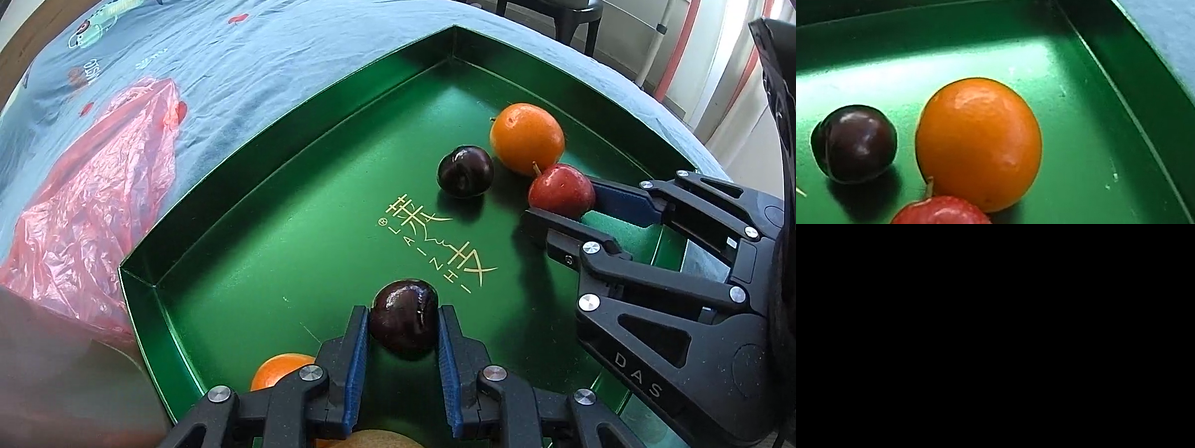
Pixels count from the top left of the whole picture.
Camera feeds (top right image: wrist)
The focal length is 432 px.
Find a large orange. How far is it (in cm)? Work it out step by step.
Pixel: (979, 143)
Edge pixels: (918, 120), (1040, 164)
Apparent size = √((1040 - 918)² + (164 - 120)²) = 130 px
Real size ≈ 3.9 cm
Distance from the camera = focal length × real size / apparent size = 432 × 3.9 / 130 = 13.0 cm
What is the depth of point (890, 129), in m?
0.14
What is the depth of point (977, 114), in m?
0.12
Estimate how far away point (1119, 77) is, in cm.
17.3
